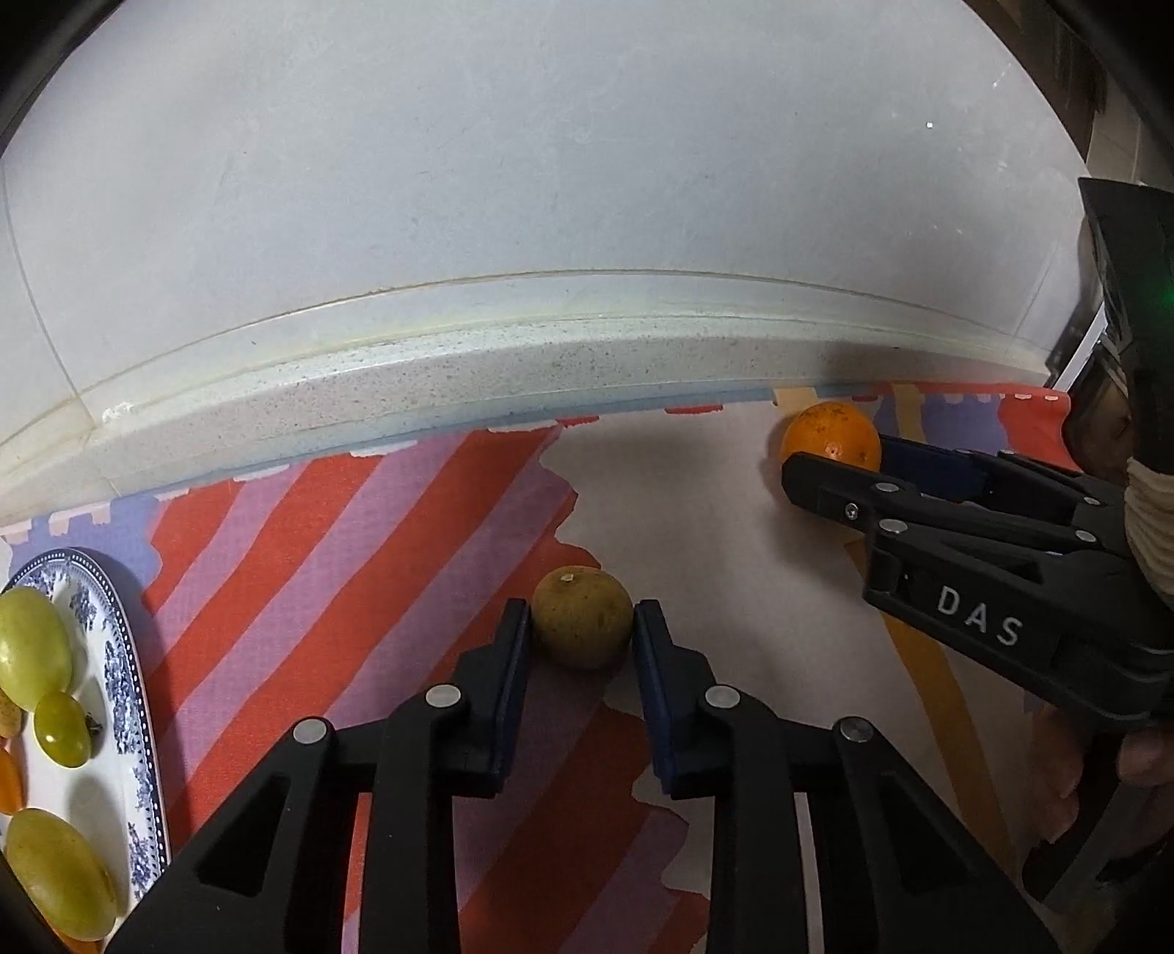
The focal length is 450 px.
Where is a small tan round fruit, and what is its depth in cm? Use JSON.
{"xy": [580, 607], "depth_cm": 10.8}
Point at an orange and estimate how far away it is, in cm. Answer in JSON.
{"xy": [829, 428], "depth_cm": 14.4}
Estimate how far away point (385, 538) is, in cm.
13.8
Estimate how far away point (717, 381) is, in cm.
17.6
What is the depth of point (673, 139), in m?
0.107
